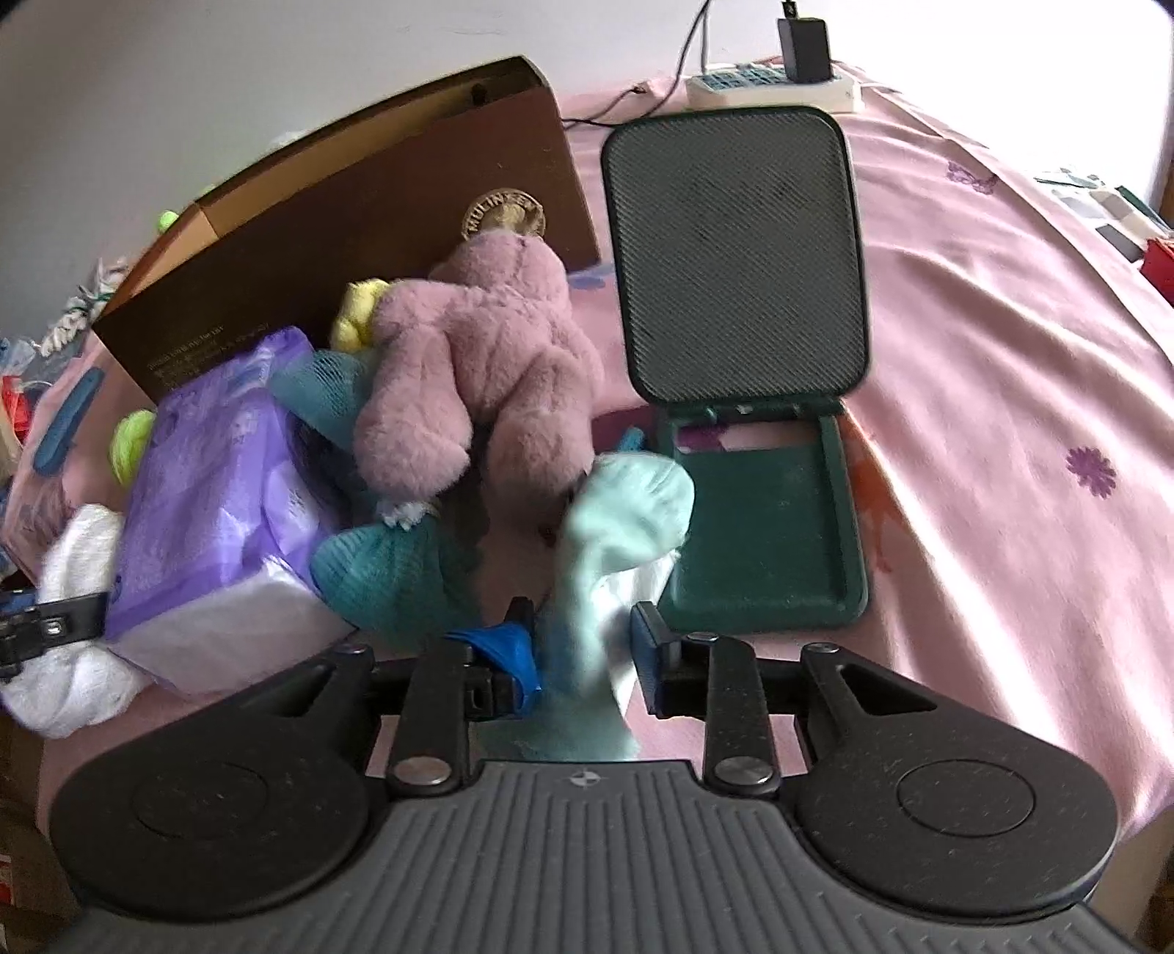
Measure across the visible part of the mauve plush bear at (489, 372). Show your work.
True size ≈ 8.8 cm
Opposite edges: (377, 355), (600, 390)
Size in pixels = √((600 - 377)² + (390 - 355)²) = 226 px
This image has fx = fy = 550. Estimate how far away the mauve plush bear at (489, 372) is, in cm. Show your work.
Distance from the camera = focal length · true size / size in pixels = 550 · 8.8 / 226 = 21.4 cm
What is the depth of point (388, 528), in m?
0.185
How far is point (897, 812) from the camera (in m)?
0.044
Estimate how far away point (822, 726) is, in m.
0.068
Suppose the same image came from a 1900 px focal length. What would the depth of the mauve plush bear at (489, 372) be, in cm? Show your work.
Distance from the camera = focal length · true size / size in pixels = 1900 · 8.8 / 226 = 74.0 cm
